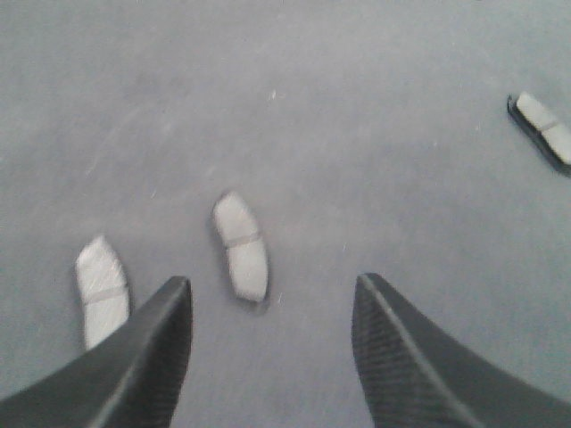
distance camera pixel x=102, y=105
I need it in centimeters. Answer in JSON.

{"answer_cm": 45.4}

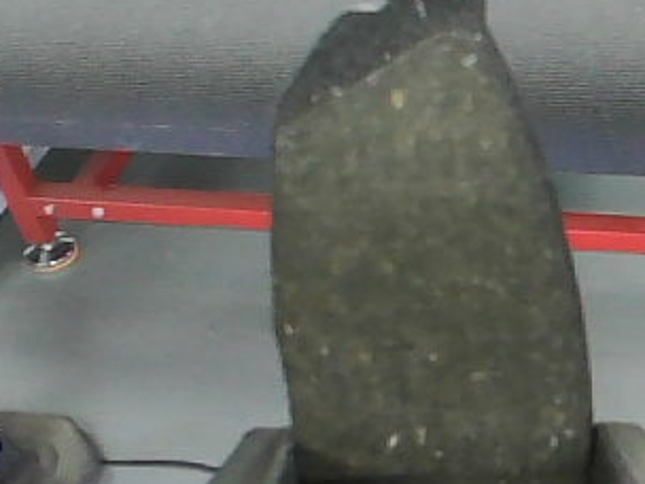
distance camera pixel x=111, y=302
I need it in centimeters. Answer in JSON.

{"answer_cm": 173.8}

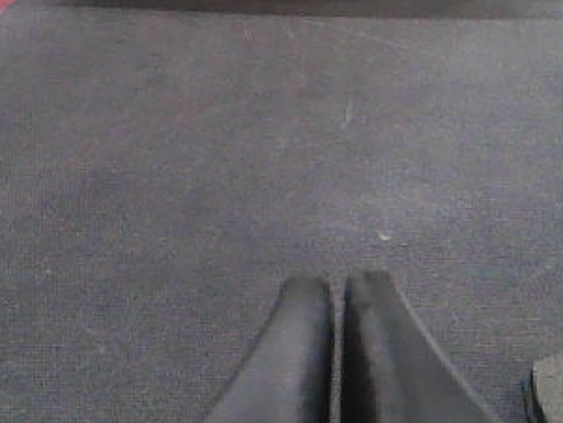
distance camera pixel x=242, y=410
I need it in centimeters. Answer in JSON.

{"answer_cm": 8.9}

